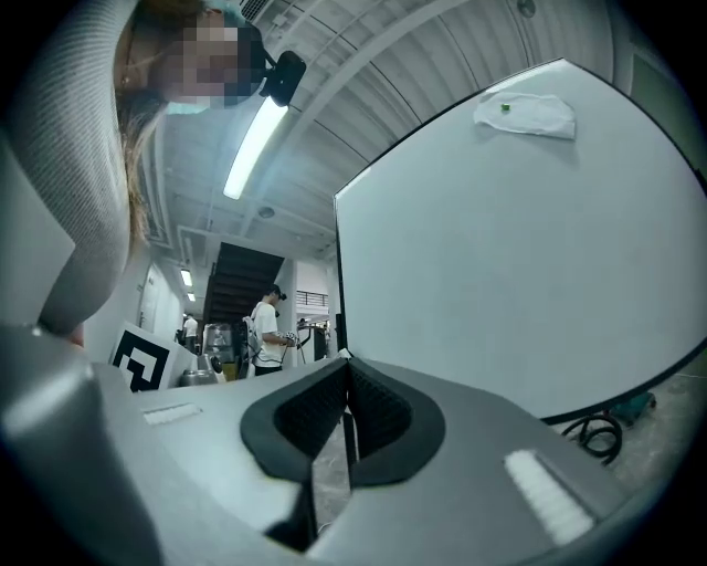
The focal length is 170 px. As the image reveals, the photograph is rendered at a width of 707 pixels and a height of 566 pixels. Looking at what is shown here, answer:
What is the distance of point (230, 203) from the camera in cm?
178.6

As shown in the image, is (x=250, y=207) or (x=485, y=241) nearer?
(x=485, y=241)

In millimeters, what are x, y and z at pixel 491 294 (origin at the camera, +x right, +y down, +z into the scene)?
(257, 31, 257)

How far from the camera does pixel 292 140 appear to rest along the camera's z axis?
1135mm

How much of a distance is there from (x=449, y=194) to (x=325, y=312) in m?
3.328

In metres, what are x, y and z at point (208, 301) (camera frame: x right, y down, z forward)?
(-2.941, 0.480, 2.785)

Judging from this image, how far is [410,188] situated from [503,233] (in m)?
0.273

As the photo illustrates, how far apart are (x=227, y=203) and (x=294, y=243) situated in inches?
48.01

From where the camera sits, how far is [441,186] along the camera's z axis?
36.0cm

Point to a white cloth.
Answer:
[529, 114]

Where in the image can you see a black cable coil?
(602, 435)

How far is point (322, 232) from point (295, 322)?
1.544 meters

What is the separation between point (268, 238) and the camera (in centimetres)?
245.7

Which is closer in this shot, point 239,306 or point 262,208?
point 262,208

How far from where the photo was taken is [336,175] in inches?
67.12

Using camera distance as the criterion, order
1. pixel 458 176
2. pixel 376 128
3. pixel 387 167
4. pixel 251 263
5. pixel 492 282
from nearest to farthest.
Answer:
pixel 492 282 → pixel 458 176 → pixel 387 167 → pixel 376 128 → pixel 251 263

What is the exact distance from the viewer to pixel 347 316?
0.508m

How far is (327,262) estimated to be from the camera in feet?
10.377

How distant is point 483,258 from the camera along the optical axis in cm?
27.7
